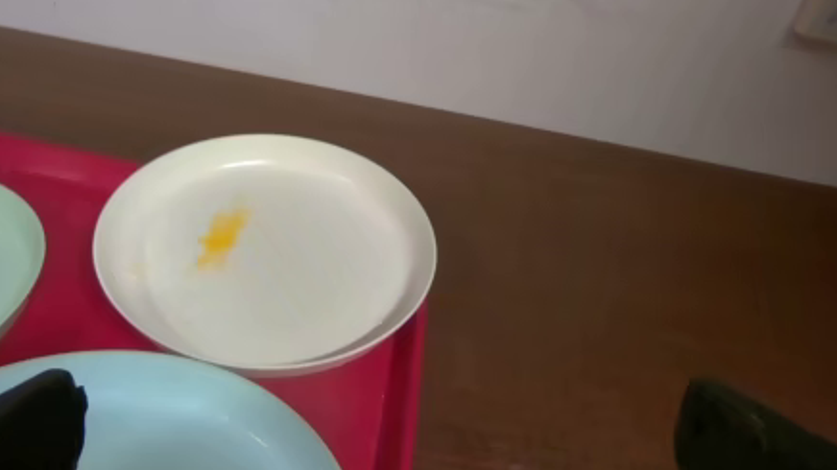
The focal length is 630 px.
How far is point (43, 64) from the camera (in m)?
0.561
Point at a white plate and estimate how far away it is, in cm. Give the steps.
Pixel: (263, 248)
Edges: (107, 205), (424, 298)
Apparent span = √((424 − 107)² + (298 − 205)²) = 330 px
True span ≈ 18.4 cm
Distance = focal length × true span / apparent span = 630 × 18.4 / 330 = 35.1 cm
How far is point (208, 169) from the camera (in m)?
0.401
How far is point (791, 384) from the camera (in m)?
0.361
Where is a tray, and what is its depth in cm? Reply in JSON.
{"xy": [354, 399], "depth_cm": 29.5}
